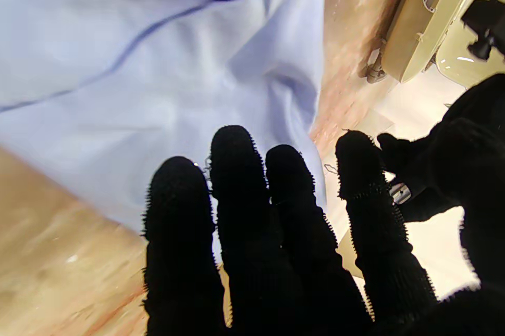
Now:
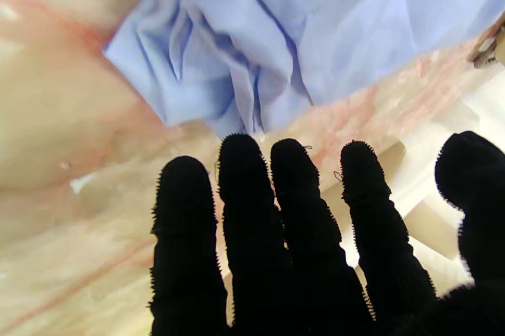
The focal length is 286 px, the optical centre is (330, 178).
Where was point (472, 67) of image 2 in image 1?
[366, 82]
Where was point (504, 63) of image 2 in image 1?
[392, 74]
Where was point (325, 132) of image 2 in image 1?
hidden
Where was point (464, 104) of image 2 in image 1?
[377, 113]
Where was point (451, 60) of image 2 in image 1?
[334, 84]
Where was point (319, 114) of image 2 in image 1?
hidden
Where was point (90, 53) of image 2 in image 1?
out of view
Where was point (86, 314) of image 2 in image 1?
out of view
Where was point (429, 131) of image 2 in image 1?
hidden
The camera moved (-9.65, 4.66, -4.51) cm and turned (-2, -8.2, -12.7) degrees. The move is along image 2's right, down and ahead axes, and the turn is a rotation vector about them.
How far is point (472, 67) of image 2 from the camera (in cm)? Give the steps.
In image 1: (366, 82)
Lens distortion: small
Corrected for the turn = (366, 82) rotated by (2, 8.2, 12.7) degrees = (432, 83)
Parallax in x = 432 − 472 = -40 px
Pixels from centre = 432 − 330 = 102 px
Depth = (focal length × move right − pixels from centre × move ahead) ÷ parallax = (286 × (-9.65) − 102 × (-4.51)) ÷ (-40) = (-2759.9 − (-460.02)) ÷ (-40) = -2299.88 ÷ (-40) = 57.5 cm
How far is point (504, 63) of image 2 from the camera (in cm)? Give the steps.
In image 1: (392, 74)
Lens distortion: small
Corrected for the turn = (392, 74) rotated by (2, 8.2, 12.7) degrees = (462, 79)
Parallax in x = 462 − 504 = -42 px
Pixels from centre = 462 − 330 = 132 px
Depth = (focal length × move right − pixels from centre × move ahead) ÷ parallax = (286 × (-9.65) − 132 × (-4.51)) ÷ (-42) = (-2759.9 − (-595.32)) ÷ (-42) = -2164.58 ÷ (-42) = 51.5 cm
